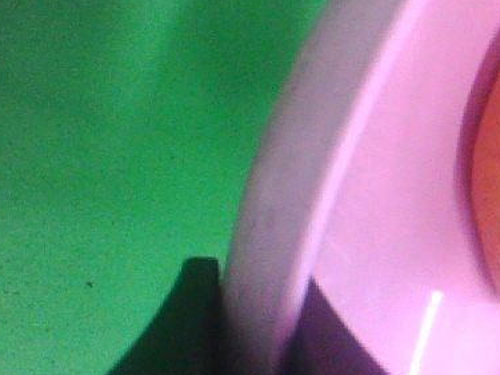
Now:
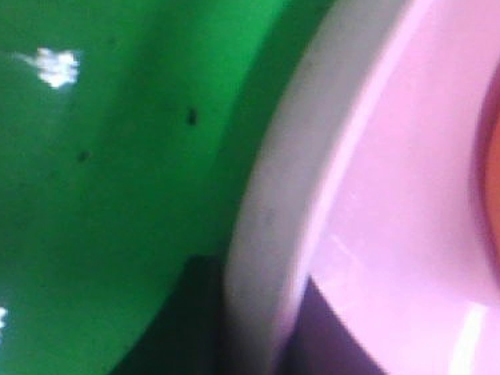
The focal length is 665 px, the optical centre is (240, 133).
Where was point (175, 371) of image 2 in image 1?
on the gripper
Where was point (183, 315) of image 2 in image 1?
on the gripper
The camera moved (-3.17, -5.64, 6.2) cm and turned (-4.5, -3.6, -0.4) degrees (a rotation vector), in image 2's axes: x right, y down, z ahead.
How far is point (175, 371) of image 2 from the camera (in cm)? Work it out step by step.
Same point in image 1: it moves with the camera, so can't triangulate
Depth ~ 8.0 cm
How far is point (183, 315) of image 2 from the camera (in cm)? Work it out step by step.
Same point in image 1: it moves with the camera, so can't triangulate
Depth ~ 9.4 cm
